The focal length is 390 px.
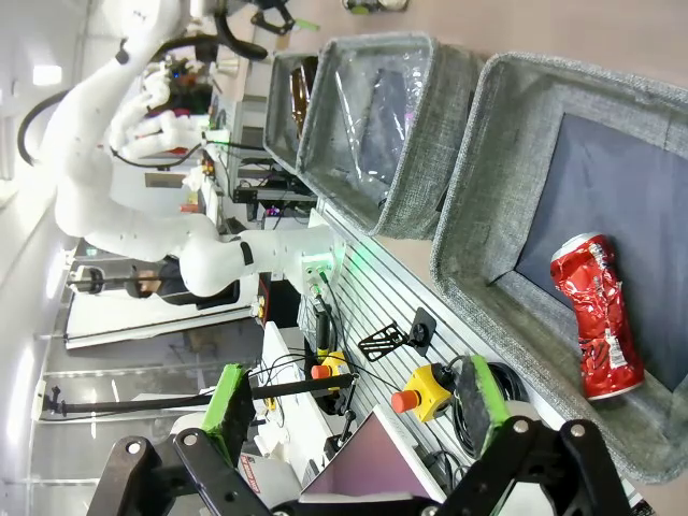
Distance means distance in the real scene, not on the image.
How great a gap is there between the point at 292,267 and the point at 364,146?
0.48 meters

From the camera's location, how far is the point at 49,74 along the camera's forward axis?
2973mm

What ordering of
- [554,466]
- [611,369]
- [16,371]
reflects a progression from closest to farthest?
[554,466] < [611,369] < [16,371]

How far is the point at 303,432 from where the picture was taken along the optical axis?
3.511 ft

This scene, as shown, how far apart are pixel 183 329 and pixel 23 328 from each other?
164.7 centimetres

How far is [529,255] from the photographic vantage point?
1.139ft

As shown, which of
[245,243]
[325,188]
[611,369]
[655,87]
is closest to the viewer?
[655,87]

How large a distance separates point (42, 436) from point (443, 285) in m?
3.28

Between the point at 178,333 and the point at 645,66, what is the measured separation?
4.01m

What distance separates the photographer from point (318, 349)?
105.6cm

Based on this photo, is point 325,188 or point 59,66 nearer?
point 325,188

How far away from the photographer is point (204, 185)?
2637 mm

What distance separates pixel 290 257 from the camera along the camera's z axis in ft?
3.24

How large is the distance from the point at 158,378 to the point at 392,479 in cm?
309.8

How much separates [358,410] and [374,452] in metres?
0.20

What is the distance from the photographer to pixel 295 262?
0.99 m

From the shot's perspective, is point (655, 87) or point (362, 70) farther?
point (362, 70)

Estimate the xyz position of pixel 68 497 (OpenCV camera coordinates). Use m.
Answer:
(-1.943, 1.630, 1.894)

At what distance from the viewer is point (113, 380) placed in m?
2.94

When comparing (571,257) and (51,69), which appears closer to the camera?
(571,257)

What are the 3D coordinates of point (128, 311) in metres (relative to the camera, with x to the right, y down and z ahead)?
(-2.117, 0.449, 3.416)

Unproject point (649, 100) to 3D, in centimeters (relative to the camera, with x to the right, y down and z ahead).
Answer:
(19.2, -10.4, 17.6)

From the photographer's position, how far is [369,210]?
19.17 inches
